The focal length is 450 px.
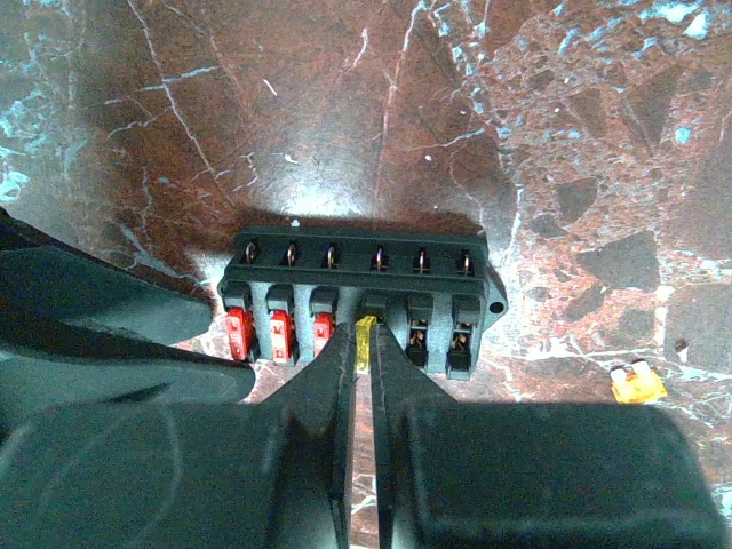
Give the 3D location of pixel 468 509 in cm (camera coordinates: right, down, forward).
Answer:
(0.7, 1.5, 3.0)

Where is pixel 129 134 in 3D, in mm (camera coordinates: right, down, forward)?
(-85, -51, 158)

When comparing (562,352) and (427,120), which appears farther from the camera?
(562,352)

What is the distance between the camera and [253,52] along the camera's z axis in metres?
0.14

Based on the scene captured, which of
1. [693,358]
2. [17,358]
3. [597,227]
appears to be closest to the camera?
[17,358]

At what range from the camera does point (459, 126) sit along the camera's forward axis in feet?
0.47

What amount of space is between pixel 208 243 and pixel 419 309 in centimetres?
8.9

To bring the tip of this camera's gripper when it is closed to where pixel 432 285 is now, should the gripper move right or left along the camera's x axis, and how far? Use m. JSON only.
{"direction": "right", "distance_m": 0.027}

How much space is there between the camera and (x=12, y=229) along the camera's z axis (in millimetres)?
137

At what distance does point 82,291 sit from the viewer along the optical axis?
155mm

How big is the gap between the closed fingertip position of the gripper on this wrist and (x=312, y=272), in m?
0.03

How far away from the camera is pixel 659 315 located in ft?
0.56

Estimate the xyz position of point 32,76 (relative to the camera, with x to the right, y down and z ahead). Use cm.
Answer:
(-11.5, -6.9, 15.2)

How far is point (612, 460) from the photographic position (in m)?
0.03

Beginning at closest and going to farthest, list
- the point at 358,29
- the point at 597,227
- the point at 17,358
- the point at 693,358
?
the point at 17,358 → the point at 358,29 → the point at 597,227 → the point at 693,358

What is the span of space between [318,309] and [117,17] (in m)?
0.11

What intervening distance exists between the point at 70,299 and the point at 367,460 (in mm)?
117

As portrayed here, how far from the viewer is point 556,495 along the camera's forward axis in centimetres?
3.0

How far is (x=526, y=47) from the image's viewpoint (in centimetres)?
13.1

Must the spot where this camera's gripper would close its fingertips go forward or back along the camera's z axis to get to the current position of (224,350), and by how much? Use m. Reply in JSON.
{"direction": "forward", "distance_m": 0.056}

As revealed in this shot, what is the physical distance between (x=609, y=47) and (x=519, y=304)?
0.297 ft

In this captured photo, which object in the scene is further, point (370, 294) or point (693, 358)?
point (693, 358)

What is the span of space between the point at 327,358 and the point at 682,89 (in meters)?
0.13

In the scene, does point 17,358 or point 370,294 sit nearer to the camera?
point 17,358

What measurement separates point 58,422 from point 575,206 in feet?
0.51

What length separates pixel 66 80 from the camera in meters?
0.15

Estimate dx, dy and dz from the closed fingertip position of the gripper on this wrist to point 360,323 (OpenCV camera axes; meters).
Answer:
(0.003, -0.004, -0.005)
